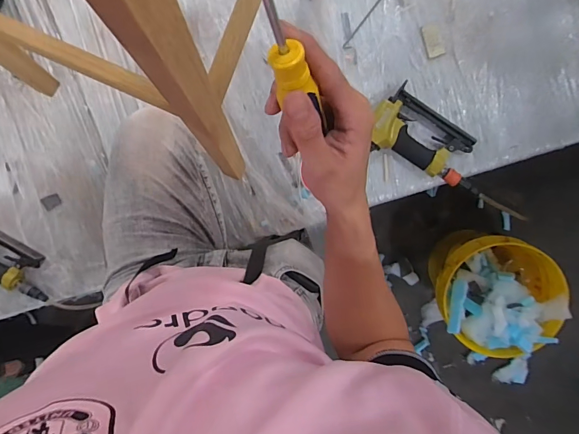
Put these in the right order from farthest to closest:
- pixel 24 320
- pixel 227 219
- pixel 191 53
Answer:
pixel 24 320 > pixel 227 219 > pixel 191 53

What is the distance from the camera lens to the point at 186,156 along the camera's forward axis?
697mm

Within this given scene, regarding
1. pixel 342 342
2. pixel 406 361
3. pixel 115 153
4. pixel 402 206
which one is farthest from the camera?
pixel 402 206

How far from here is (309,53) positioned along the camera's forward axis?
255 millimetres

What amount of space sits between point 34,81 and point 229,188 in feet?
1.187

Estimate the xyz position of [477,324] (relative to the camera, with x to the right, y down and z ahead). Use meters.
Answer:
(0.518, 0.294, 1.042)

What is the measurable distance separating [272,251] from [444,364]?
1.085 meters

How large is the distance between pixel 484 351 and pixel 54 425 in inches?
43.20

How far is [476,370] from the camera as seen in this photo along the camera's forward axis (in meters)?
1.391

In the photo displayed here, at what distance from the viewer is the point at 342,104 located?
0.272 metres

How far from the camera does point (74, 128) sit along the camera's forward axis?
0.838 meters

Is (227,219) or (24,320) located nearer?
(227,219)

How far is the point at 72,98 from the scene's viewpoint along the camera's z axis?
832 millimetres

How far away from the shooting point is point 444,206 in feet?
4.357

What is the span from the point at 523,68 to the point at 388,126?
10.76 inches

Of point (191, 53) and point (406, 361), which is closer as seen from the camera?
point (191, 53)

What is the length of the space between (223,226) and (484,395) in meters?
1.250

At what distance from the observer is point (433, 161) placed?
731 millimetres

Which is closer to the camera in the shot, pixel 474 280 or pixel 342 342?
pixel 342 342

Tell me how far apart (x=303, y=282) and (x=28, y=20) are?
0.785 metres

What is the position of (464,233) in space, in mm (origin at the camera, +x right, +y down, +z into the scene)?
(572, 55, 1243)

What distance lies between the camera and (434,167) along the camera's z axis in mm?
728

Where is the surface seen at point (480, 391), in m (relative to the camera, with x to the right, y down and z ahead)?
(0.715, 0.654, 1.420)
